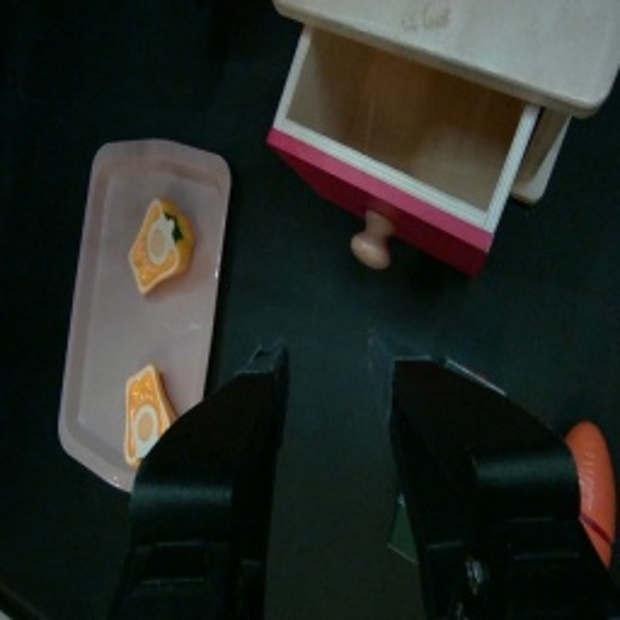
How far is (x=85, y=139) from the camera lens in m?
0.377

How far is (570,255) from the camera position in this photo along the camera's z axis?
0.735 ft

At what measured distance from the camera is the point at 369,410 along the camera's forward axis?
0.263 metres

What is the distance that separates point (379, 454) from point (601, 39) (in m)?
0.201

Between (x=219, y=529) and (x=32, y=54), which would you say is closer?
(x=219, y=529)

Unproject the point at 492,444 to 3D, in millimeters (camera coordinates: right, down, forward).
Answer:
(36, 20, 75)

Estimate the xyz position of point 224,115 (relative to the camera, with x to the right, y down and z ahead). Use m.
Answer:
(-0.074, -0.121, 0.317)

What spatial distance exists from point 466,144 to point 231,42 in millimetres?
203

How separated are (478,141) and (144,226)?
0.254 m

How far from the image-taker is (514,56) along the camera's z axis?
5.83 inches

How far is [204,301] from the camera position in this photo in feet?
1.015

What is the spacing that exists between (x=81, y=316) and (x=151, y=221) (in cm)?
11.7

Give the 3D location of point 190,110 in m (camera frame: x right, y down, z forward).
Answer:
(-0.106, -0.129, 0.330)

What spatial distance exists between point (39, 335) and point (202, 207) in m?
0.219

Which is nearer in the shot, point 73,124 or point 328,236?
point 328,236

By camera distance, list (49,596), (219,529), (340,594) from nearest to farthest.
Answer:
(219,529)
(340,594)
(49,596)

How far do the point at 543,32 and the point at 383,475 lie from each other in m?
0.203

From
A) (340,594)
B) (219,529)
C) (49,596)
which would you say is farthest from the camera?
(49,596)

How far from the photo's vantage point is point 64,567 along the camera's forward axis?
35.9cm

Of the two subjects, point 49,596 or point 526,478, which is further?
point 49,596

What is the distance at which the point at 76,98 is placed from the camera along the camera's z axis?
1.267 feet

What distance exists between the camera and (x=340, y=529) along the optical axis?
0.265 meters

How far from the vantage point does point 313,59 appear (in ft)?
0.636
